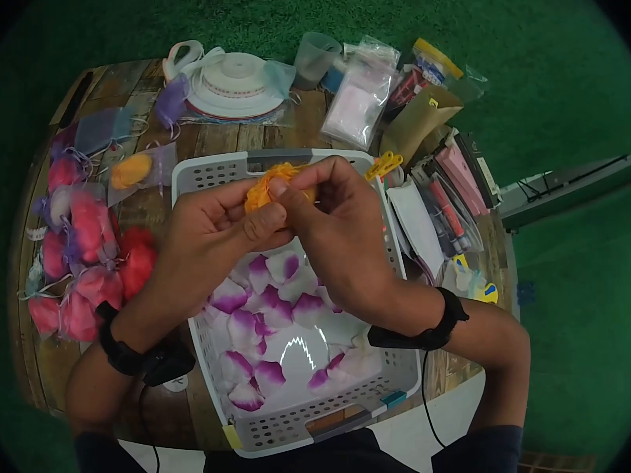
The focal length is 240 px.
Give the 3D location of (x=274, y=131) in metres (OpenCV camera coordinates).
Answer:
(-0.068, -0.177, 0.380)

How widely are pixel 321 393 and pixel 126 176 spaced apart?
40.6cm

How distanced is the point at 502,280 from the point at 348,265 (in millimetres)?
636

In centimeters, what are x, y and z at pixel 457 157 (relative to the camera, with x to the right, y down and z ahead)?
(25.0, -14.1, 35.9)

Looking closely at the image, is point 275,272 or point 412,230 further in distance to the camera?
point 412,230

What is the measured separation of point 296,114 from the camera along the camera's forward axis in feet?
1.320

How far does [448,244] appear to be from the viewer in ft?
1.366

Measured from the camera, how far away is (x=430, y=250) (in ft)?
1.256

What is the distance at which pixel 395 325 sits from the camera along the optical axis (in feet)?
0.621

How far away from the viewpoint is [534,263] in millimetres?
1533

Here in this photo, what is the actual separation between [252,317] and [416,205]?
0.307 meters

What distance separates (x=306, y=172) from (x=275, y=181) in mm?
26

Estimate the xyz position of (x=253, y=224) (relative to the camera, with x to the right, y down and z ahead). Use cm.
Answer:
(-4.2, -0.8, 16.4)

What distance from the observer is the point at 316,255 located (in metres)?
0.174

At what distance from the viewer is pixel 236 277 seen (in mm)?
289

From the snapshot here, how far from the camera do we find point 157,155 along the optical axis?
27.6 centimetres

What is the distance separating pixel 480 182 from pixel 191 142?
0.490 meters

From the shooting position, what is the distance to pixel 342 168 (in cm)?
19.4

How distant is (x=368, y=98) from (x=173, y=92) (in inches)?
13.43
